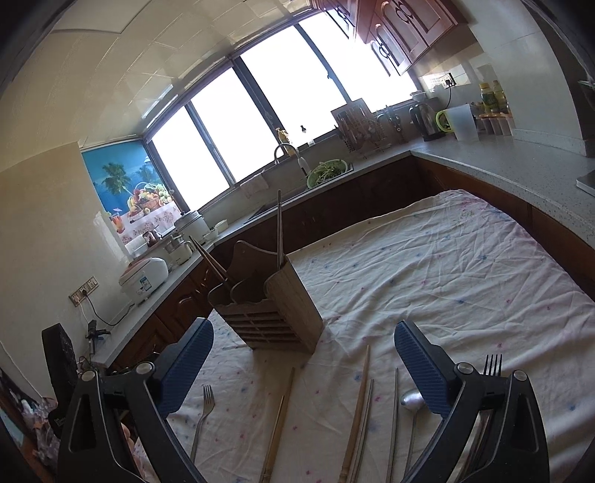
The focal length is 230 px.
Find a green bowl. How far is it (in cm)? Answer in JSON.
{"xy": [327, 171], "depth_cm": 147.7}
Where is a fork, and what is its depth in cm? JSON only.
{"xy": [202, 416], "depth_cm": 29.2}
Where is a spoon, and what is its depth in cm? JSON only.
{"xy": [411, 402], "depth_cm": 18.5}
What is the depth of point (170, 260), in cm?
160.6
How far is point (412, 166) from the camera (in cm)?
110.0
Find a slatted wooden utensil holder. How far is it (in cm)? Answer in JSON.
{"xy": [268, 308], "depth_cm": 30.4}
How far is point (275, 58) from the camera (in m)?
1.482
